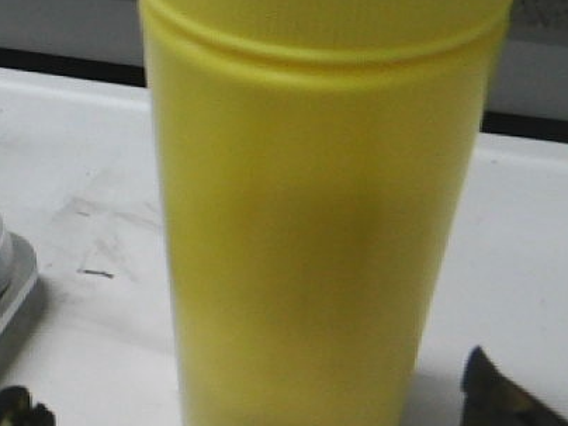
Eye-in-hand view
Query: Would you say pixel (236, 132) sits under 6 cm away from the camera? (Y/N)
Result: N
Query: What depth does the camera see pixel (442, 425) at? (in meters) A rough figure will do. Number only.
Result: 0.22
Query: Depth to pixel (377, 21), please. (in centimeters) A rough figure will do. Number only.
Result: 10
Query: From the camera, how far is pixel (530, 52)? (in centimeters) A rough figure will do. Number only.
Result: 32
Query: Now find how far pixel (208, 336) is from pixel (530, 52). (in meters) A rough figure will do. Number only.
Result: 0.24
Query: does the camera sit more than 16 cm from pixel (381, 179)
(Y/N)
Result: N
